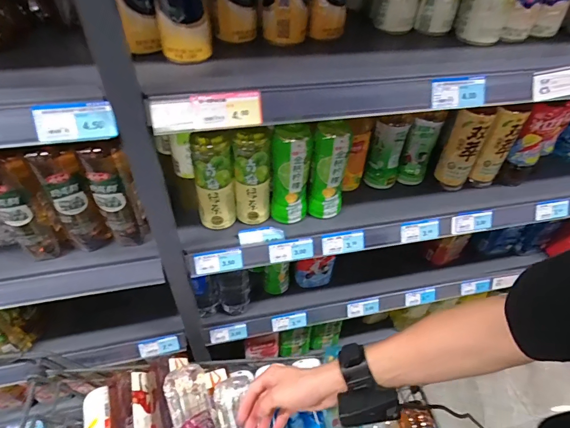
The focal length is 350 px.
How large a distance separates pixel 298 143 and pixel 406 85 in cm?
16.8

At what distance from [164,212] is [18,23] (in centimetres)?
34.2

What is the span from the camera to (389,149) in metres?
0.664

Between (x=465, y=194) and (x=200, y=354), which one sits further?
(x=200, y=354)

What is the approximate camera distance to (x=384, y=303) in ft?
2.762

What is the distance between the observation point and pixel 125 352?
29.06 inches

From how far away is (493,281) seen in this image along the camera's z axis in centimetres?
88.9

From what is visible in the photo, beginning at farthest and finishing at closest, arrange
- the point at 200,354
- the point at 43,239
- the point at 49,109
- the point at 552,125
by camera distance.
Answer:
1. the point at 200,354
2. the point at 552,125
3. the point at 43,239
4. the point at 49,109

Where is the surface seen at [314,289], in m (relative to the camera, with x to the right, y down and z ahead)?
(0.069, 0.180, 0.835)

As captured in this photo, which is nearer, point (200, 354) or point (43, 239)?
point (43, 239)

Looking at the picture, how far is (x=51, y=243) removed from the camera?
56.4cm

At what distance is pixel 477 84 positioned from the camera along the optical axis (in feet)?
1.532

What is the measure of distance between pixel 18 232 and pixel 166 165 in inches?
9.90

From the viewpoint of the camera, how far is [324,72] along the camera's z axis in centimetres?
43.3

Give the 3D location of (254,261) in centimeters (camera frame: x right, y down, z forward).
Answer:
(-5.3, 8.2, 61.4)

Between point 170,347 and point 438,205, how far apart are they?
2.045 feet

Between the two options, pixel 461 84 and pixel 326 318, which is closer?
pixel 461 84

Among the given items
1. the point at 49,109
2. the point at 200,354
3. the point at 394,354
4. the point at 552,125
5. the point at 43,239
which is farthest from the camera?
the point at 200,354

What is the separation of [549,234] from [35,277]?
1101mm

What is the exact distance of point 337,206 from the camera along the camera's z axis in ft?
2.108

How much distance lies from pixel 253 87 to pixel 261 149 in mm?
129

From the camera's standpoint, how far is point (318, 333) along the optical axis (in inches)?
37.21

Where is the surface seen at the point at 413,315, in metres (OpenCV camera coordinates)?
(0.374, 0.296, 1.029)
